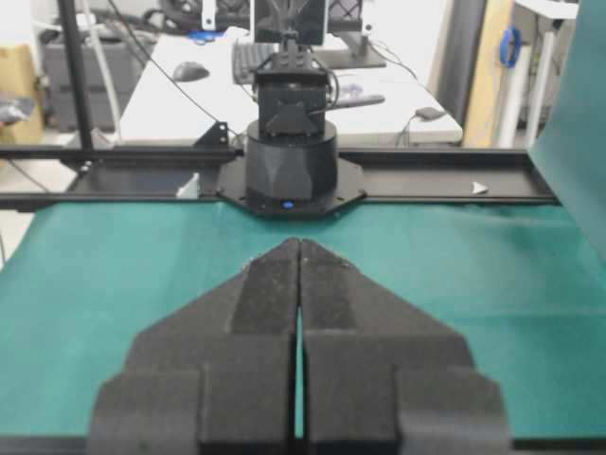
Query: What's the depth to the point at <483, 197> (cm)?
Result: around 83.6cm
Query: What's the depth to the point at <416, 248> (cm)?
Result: around 72.4cm
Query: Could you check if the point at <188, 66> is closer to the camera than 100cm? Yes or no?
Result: no
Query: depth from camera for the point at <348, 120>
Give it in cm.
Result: around 113.6cm
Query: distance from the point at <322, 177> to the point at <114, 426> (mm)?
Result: around 716mm
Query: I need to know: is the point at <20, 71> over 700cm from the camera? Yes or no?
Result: no
